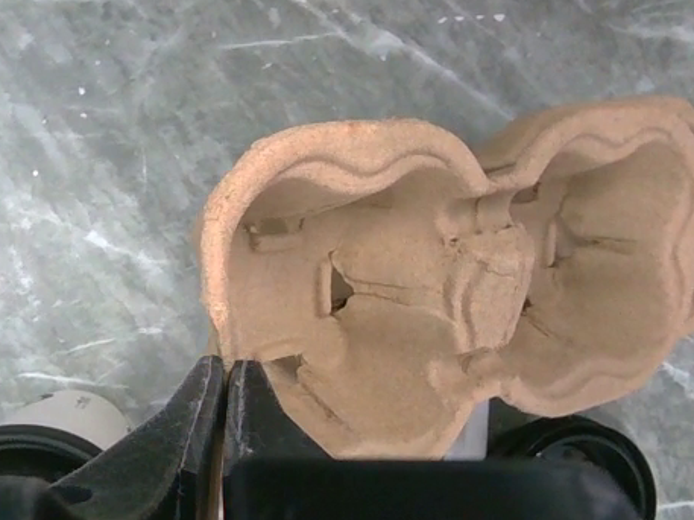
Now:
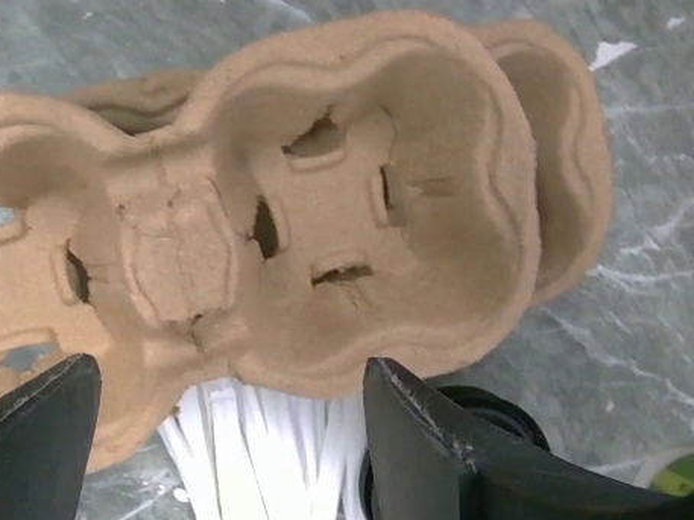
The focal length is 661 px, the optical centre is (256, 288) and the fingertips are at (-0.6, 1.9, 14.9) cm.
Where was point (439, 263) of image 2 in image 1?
[587, 304]
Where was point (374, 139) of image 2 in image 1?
[556, 193]
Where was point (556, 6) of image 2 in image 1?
[676, 78]
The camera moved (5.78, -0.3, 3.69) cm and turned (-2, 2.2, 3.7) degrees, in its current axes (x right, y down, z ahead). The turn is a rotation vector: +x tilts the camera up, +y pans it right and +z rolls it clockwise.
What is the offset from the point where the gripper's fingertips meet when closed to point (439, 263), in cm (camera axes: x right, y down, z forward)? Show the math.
In image 1: (587, 304)
Lens distortion: small
With the camera's turn undone = (587, 304) rotated by (2, -2.2, -3.7) degrees = (556, 261)
Shift in x = 556 - 439 = 117 px
Pixels from centre = 556 - 256 = 300 px
Depth = (focal length × move right - pixels from centre × move ahead) / shift = (661 × 5.78 - 300 × 3.69) / 117 = (3820.58 - 1107) / 117 = 2713.58 / 117 = 23.2 cm
Right of the camera = (x - centre x) × depth / focal length = (439 - 256) × 23.2 / 661 = 6.4 cm
Down from the camera = (y - centre y) × depth / focal length = (263 - 288) × 23.2 / 661 = -0.9 cm
Offset = (right, down, depth) - fingertips = (6.4, -0.9, 23.2) - (-0.6, 1.9, 14.9) = (7.0, -2.8, 8.3) cm
Would closing now pinch that exact spot? no
